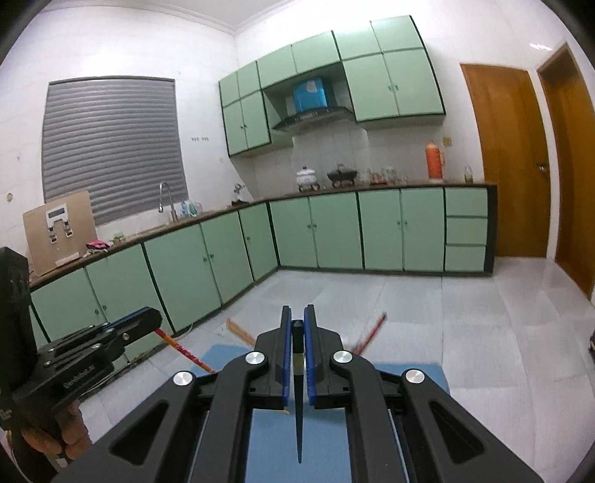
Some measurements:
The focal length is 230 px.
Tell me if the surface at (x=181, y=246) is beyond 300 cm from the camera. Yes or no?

No.

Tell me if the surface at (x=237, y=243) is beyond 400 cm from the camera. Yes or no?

No.

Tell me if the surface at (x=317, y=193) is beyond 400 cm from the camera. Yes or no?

No.

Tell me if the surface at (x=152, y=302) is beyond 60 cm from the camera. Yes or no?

Yes.

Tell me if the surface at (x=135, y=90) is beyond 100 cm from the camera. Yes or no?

Yes.

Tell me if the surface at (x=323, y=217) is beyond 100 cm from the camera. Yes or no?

Yes.

